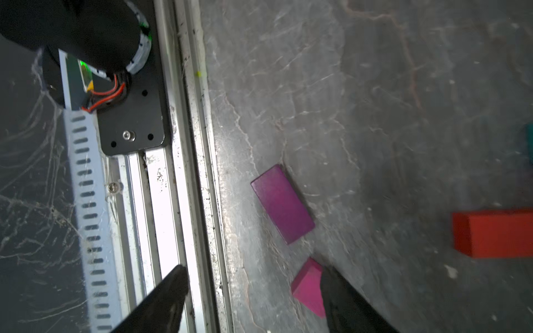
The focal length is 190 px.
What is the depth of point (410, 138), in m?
0.159
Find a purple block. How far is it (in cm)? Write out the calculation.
Position in the image: (286, 209)
Endpoints: (267, 213), (297, 195)
Size in pixels = sqrt((297 - 267)^2 + (213 - 195)^2) = 35 px
Actual size ≈ 2.9 cm
Depth = focal length * actual size / size in pixels = 190 * 2.9 / 35 = 15.7 cm
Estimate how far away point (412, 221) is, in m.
0.159
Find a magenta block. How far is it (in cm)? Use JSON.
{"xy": [306, 283], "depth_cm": 15.6}
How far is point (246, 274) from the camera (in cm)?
17.7
